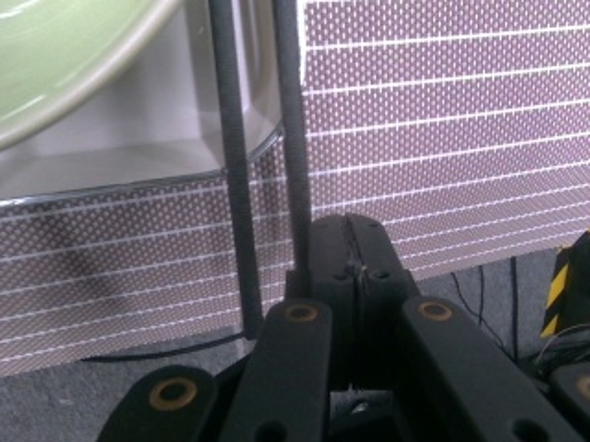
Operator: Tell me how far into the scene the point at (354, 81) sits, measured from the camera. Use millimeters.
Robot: 126
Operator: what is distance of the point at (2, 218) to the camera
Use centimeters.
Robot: 11.5
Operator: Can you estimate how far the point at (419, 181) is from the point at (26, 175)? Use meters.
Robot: 0.122
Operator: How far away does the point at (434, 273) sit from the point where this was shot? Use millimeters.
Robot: 191
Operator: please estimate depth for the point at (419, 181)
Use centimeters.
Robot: 14.5
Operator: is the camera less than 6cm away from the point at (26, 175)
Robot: no
